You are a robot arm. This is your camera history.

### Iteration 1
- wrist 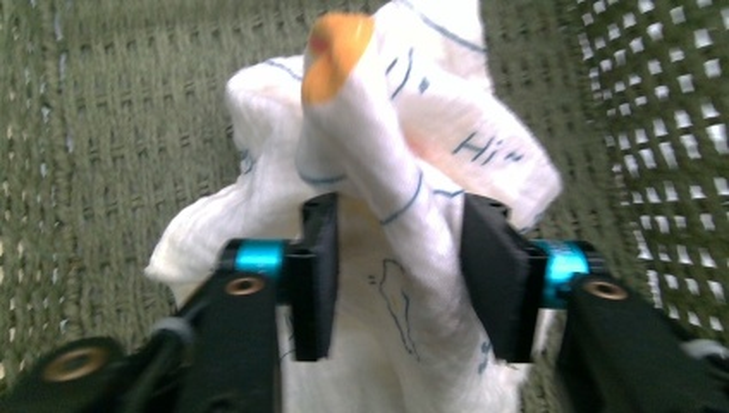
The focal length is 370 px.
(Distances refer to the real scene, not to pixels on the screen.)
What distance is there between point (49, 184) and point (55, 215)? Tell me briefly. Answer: Close to 0.015 meters.
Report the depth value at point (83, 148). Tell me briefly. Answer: Its depth is about 0.172 meters.

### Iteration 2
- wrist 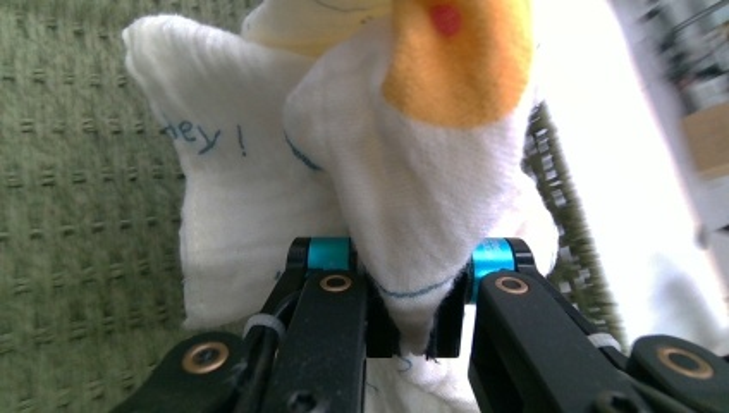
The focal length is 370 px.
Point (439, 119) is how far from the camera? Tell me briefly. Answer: It's roughly 0.067 meters from the lens.
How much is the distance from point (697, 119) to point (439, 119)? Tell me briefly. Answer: It comes to 3.213 meters.
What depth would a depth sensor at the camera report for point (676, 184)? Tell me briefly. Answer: It's about 0.570 meters away.

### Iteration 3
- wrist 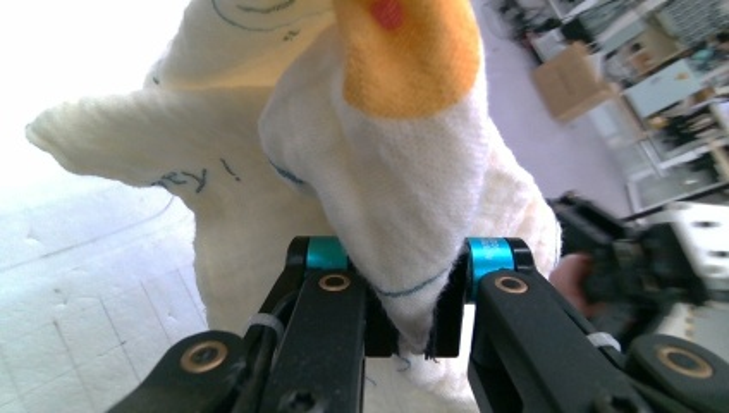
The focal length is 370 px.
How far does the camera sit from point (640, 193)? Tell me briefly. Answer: About 3.296 meters.
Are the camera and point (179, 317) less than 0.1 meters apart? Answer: no
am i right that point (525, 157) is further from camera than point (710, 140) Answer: no
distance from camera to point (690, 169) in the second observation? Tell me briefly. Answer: It's roughly 2.416 meters from the lens.
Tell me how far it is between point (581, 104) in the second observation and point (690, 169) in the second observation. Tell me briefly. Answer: Looks like 2.689 meters.
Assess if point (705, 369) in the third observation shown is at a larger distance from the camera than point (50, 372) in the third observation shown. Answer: no
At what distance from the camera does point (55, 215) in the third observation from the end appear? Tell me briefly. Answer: Somewhere near 0.167 meters.
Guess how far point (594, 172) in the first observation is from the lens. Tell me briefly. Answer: Its depth is about 0.177 meters.
